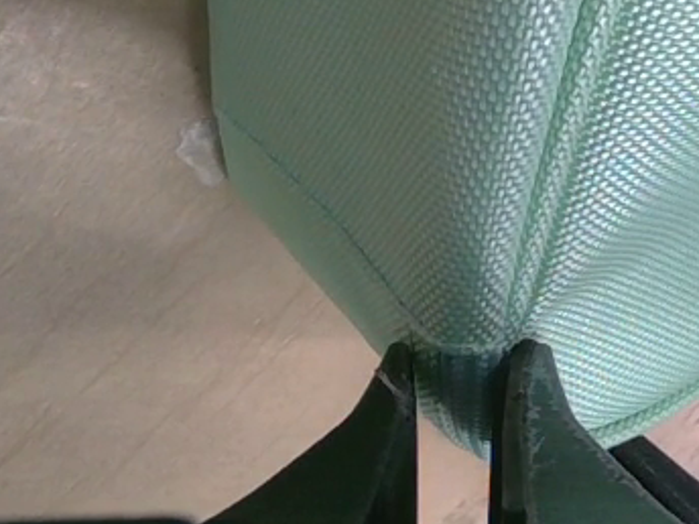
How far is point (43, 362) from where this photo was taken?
206mm

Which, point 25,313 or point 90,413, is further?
point 90,413

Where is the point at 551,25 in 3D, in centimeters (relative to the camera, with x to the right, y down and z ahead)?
(2.3, -2.8, 9.8)

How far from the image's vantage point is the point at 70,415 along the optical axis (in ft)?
0.725

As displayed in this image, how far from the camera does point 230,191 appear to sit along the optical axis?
0.203 meters

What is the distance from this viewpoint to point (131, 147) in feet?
0.593

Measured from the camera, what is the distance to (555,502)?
0.082 metres

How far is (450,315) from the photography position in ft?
0.429

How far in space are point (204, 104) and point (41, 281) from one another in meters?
0.048

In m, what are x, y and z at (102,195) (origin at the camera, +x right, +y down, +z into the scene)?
(-0.048, -0.013, 0.185)

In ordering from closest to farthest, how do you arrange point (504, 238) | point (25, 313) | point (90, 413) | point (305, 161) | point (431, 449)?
point (431, 449), point (504, 238), point (305, 161), point (25, 313), point (90, 413)

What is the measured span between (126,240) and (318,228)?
0.056 m

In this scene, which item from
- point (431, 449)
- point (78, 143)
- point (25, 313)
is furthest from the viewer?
point (25, 313)

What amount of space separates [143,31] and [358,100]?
0.057 m

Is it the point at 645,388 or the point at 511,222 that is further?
the point at 645,388

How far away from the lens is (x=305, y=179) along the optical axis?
15.5 centimetres

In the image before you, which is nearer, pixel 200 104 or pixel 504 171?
pixel 504 171

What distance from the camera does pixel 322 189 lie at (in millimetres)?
150

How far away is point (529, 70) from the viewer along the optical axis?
0.102 meters

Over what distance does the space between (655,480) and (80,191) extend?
0.140 metres

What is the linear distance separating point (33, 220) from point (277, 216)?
0.045 meters

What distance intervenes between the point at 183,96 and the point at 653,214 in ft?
0.315

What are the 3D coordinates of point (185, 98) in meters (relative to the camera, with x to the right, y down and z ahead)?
(-0.031, -0.033, 0.181)
